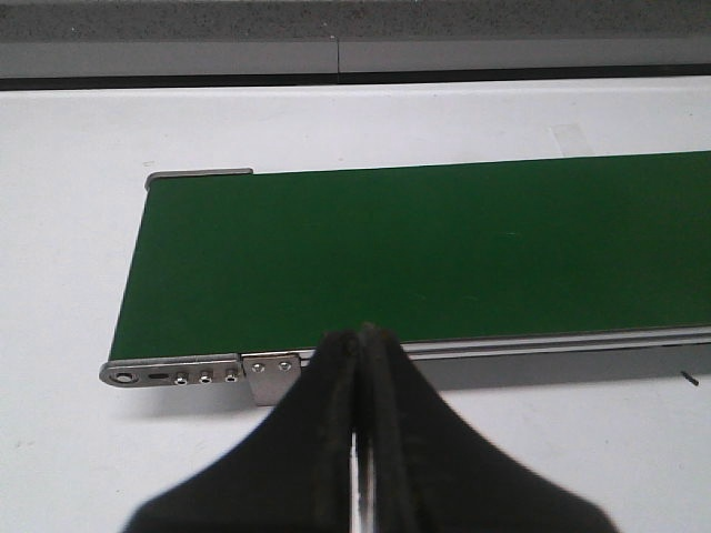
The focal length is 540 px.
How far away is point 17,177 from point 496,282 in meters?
0.438

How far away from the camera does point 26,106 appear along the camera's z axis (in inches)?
22.31

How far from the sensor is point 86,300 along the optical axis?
421mm

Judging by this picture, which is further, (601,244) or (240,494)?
(601,244)

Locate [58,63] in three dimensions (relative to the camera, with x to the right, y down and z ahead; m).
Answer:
(-0.310, -0.186, 0.572)

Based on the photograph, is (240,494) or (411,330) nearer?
(240,494)

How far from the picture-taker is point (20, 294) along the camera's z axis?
0.424 metres

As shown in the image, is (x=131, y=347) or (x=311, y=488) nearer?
(x=311, y=488)

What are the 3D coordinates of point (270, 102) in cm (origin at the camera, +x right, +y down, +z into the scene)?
(-9.0, -14.7, 57.4)

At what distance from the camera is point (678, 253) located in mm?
363

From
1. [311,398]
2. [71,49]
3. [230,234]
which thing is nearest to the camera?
[311,398]

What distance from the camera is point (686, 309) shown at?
336 mm

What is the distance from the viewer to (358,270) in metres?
0.356

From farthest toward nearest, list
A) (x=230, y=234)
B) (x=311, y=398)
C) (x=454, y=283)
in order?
(x=230, y=234) > (x=454, y=283) > (x=311, y=398)

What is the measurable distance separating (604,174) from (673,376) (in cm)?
15.1

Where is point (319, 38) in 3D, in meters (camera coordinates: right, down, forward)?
(-0.037, -0.206, 0.554)

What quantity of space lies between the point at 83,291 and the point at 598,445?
386 millimetres

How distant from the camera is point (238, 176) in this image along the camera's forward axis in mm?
410

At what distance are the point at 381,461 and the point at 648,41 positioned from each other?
2.057 feet

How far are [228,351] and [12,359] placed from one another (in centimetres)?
18.5

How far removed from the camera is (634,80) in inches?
23.59

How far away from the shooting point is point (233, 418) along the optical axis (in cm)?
36.4

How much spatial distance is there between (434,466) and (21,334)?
0.421 m
